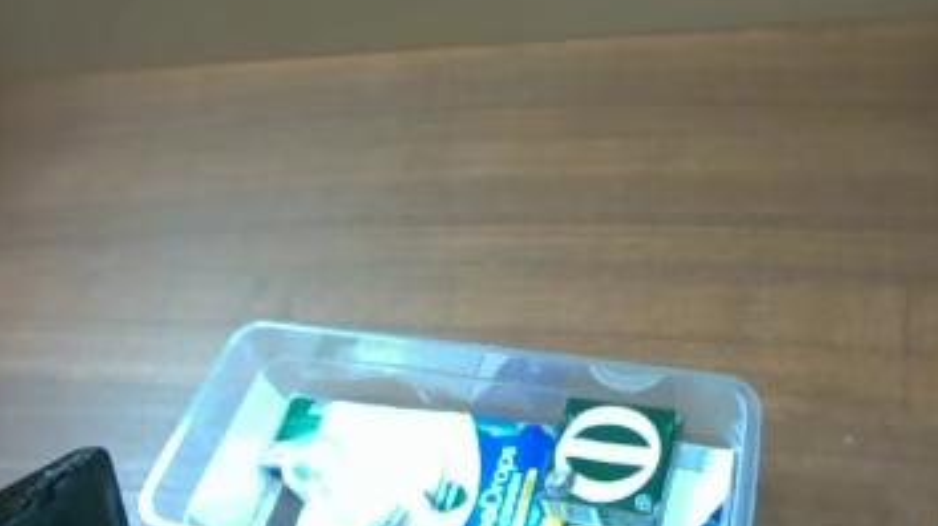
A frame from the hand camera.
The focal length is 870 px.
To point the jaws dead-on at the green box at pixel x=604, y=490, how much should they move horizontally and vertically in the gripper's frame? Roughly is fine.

right: 1 in, down: 10 in

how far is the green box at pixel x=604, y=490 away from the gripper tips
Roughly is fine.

14 in

